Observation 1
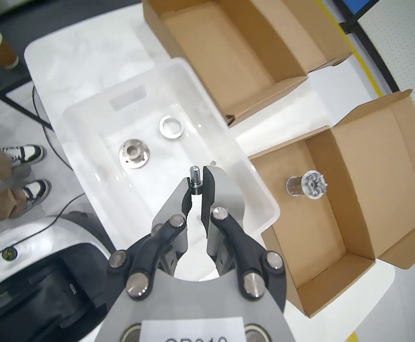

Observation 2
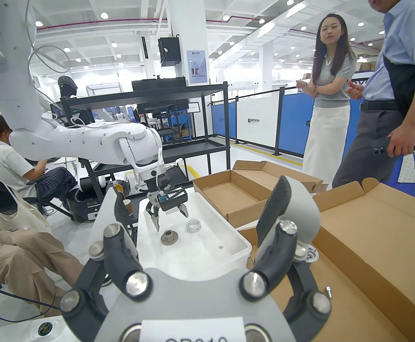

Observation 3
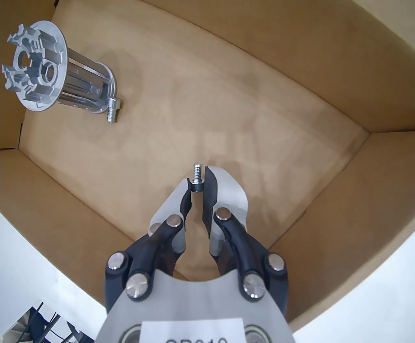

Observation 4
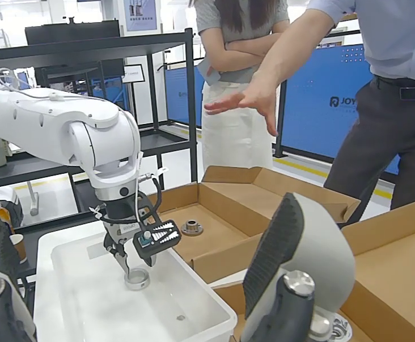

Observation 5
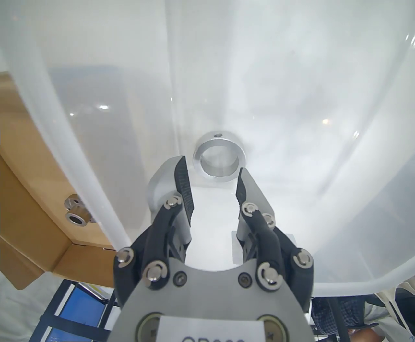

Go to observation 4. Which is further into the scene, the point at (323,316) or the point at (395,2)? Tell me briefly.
The point at (395,2), I'd say.
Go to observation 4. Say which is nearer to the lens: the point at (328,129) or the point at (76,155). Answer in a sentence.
The point at (76,155) is closer.
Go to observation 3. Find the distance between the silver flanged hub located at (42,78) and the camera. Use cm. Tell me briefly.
8.5 cm.
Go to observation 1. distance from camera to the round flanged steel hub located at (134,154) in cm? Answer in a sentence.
I'd say 29.8 cm.
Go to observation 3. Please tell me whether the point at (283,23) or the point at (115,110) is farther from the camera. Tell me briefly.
Probably the point at (115,110).
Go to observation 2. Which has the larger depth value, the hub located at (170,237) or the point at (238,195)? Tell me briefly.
Looks like the point at (238,195).
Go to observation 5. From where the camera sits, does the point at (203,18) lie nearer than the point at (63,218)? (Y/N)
Y
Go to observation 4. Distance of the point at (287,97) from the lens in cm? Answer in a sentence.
It's 307.4 cm away.
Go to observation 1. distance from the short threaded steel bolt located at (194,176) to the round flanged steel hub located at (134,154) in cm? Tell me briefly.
approx 22.4 cm
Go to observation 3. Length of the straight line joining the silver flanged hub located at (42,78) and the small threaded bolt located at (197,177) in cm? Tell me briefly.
Best guess: 11.6 cm.
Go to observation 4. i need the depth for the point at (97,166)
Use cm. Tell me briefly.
39.3 cm from the camera.
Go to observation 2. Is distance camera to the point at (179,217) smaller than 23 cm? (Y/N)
N
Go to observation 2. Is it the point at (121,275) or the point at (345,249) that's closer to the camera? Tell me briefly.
the point at (121,275)
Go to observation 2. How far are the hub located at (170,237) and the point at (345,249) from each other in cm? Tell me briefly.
roughly 44.1 cm
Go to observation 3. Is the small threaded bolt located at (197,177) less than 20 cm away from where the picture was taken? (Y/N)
Y
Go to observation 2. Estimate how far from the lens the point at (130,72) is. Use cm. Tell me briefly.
480.3 cm, roughly.
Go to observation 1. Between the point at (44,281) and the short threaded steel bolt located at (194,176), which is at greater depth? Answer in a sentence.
It would be the point at (44,281).
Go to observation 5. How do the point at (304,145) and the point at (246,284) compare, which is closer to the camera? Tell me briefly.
Closer: the point at (246,284)
